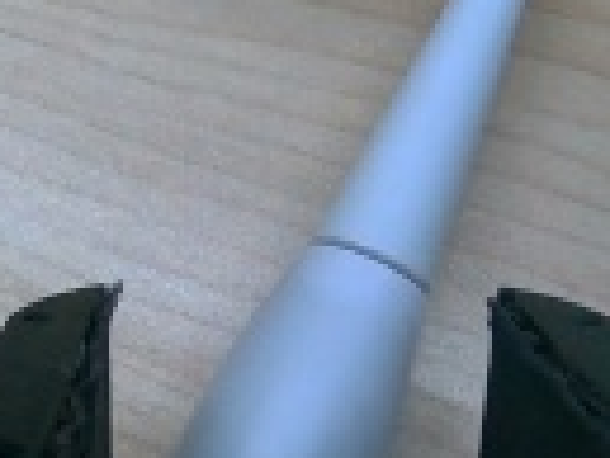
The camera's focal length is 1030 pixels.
The z-distance from the camera to the spot at [82, 7] is 15 cm.
The depth of the spot at [238, 139] is 15 cm.
The Euclidean distance from the spot at [35, 181] to the spot at [182, 394] measures 4 cm.
Relative to the camera, the spot at [35, 181] sits at a depth of 14 cm.
